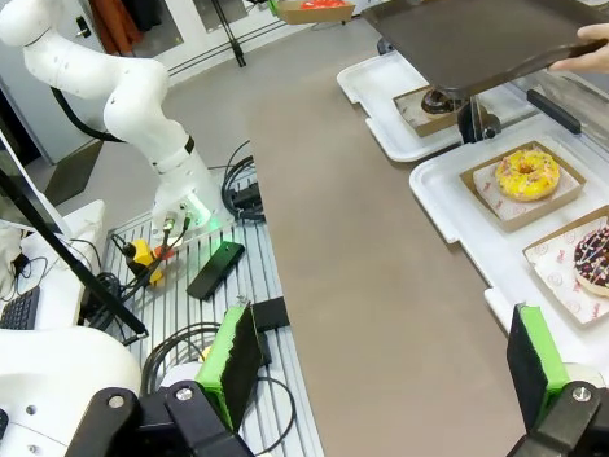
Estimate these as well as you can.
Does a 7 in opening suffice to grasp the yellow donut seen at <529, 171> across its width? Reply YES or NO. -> YES
